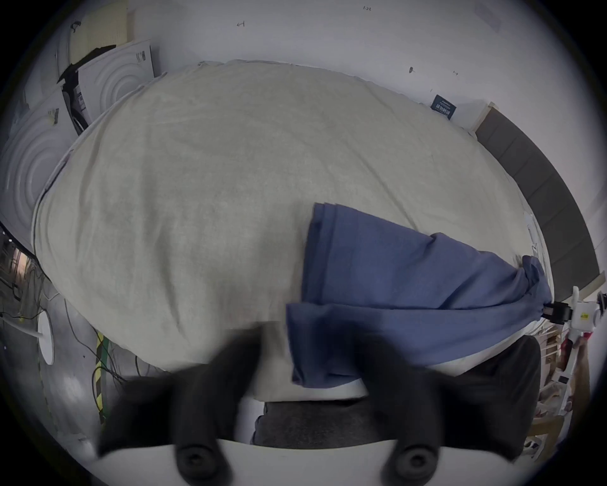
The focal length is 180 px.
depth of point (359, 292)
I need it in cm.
It's about 14.4 cm away.
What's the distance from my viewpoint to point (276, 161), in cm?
19.9 cm or so.
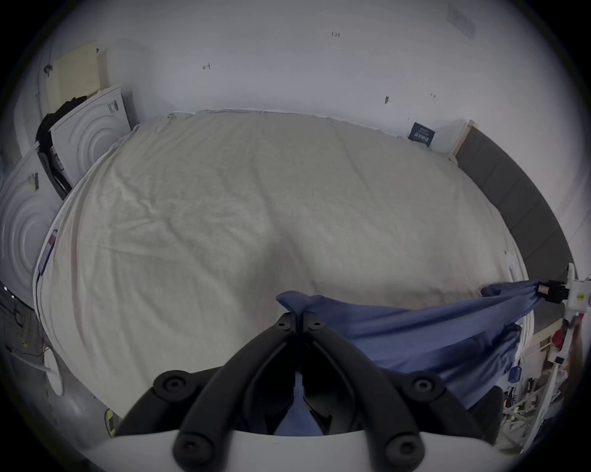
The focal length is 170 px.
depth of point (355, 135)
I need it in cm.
It's about 60.6 cm away.
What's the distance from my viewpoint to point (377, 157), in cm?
50.6 cm or so.
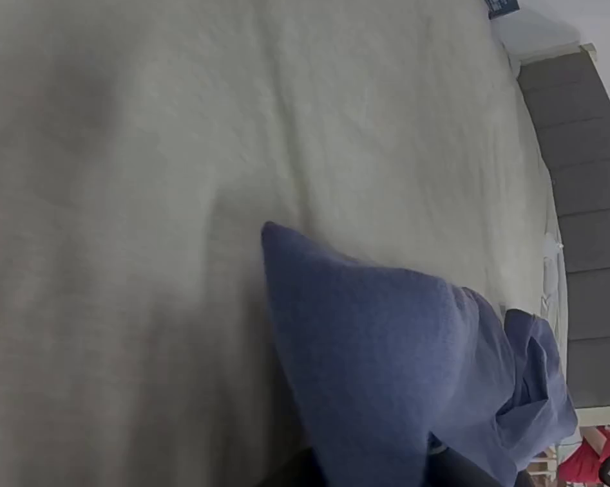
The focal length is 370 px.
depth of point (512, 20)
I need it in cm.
It's about 96.2 cm away.
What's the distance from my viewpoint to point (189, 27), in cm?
9.6 cm or so.
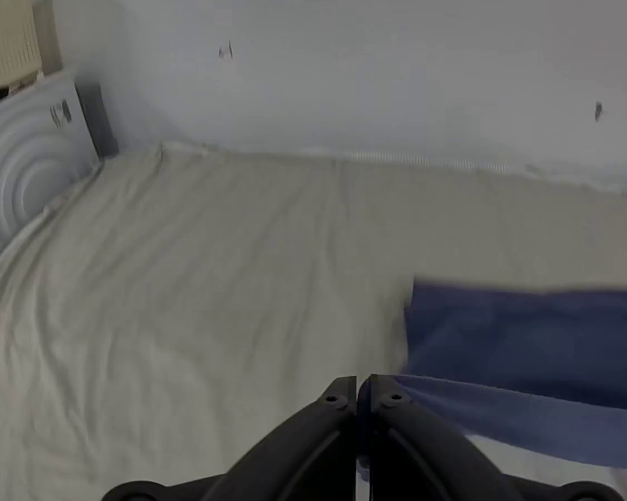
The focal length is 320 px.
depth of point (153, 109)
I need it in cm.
It's about 97.7 cm away.
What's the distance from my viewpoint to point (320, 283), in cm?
35.8 cm or so.
